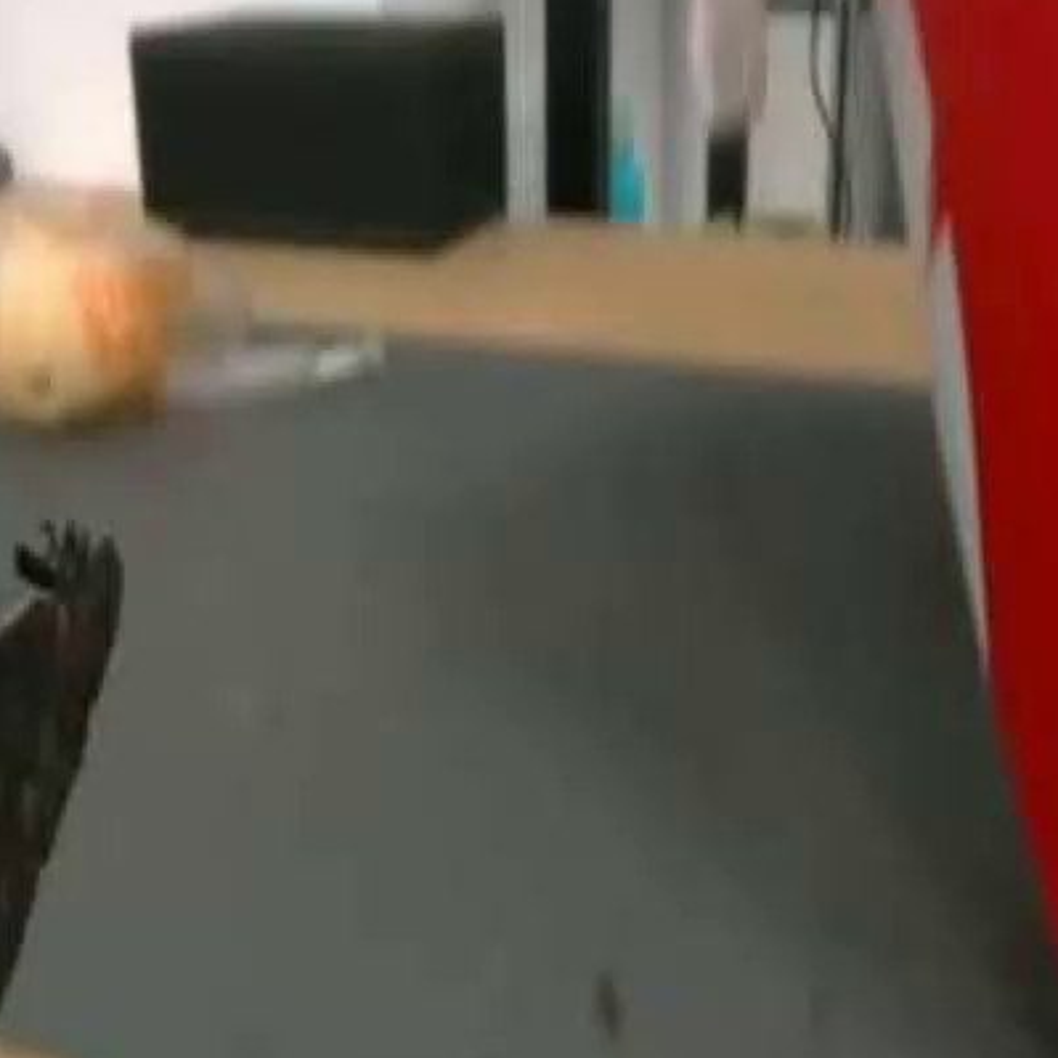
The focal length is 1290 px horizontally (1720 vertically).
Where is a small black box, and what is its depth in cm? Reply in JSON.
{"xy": [287, 128], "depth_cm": 77.2}
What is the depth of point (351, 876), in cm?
30.4
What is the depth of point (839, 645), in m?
0.382
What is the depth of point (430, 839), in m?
0.316
